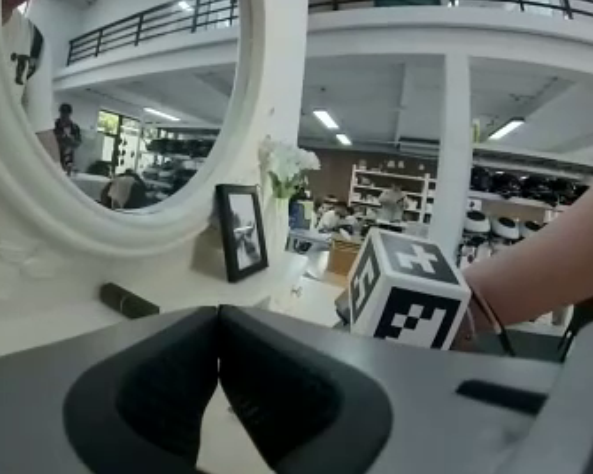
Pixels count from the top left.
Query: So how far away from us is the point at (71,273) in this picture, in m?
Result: 0.213 m
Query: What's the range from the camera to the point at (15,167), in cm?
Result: 12.5 cm
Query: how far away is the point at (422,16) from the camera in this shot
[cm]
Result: 208.3 cm
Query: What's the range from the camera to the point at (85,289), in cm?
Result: 23.6 cm
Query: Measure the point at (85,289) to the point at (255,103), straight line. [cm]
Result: 44.0 cm
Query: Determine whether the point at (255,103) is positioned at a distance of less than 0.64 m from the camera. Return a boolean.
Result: True
